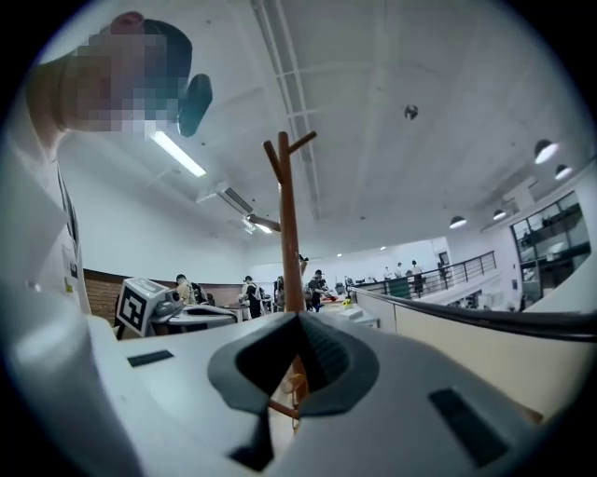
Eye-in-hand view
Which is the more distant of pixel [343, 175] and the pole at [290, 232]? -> Pixel [343, 175]
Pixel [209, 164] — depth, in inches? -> ~84.1 inches
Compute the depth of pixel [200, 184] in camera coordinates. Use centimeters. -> ~249.8 centimeters
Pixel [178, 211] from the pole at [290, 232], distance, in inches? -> ~148.0 inches
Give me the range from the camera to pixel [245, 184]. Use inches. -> ~113.1 inches
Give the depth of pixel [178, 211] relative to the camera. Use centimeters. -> ~266.0 centimeters
